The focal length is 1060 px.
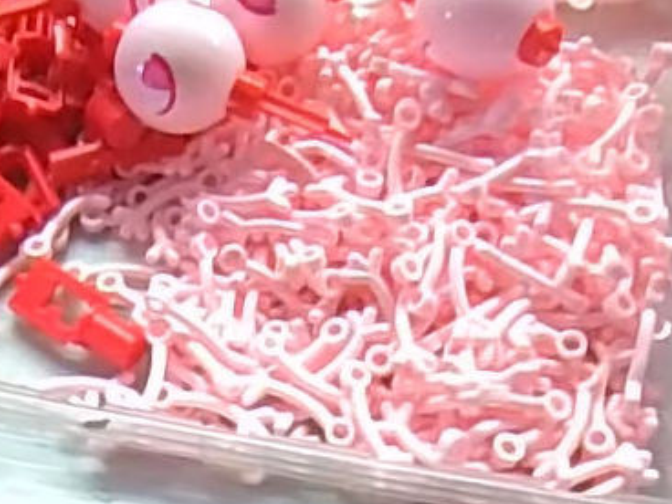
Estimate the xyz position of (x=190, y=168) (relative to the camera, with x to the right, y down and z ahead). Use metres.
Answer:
(-0.040, -0.023, 0.291)

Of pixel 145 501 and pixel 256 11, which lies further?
pixel 256 11

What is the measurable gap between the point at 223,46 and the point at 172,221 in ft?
0.159

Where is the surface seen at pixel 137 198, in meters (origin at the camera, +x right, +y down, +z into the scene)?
(-0.055, -0.015, 0.290)

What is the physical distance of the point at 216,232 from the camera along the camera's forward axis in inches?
10.94

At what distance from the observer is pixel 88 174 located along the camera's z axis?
0.950 ft

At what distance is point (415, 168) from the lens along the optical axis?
283 mm

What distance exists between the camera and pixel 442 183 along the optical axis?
10.88 inches

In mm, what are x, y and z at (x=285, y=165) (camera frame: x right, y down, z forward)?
(-13, -23, 284)

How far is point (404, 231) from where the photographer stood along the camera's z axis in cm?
26.9

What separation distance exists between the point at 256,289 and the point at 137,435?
50 mm

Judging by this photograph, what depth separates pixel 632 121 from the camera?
0.961 feet

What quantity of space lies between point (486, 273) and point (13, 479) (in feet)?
0.413

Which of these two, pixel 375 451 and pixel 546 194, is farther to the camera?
pixel 546 194

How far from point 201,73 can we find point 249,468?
100mm

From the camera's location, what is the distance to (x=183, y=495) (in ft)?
0.825

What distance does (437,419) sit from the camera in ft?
0.841

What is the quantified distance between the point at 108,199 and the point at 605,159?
133 mm

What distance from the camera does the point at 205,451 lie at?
0.821ft

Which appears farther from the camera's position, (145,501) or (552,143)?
(552,143)

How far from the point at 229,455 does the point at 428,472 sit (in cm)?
4.7
